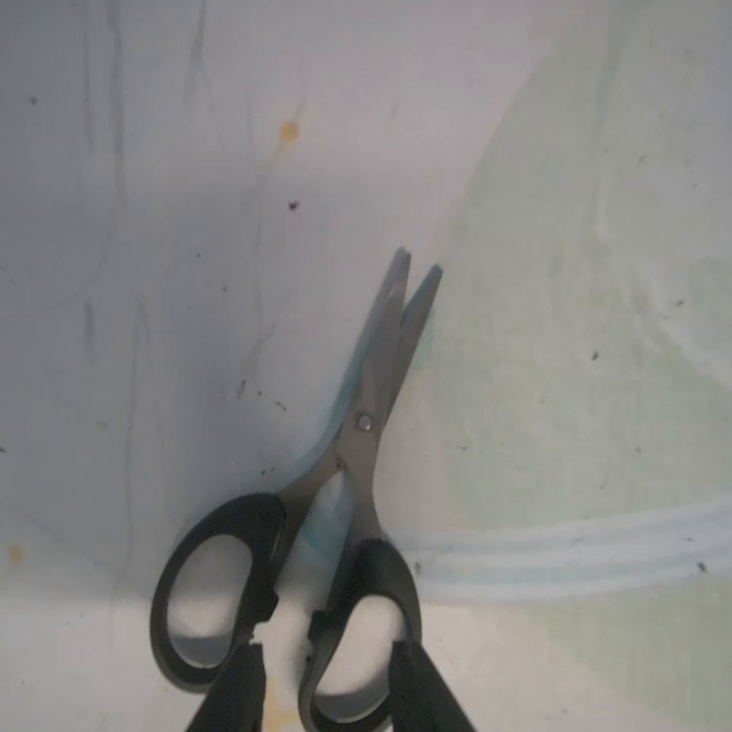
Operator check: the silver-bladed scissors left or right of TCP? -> Left.
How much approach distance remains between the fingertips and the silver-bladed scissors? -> 25 millimetres.
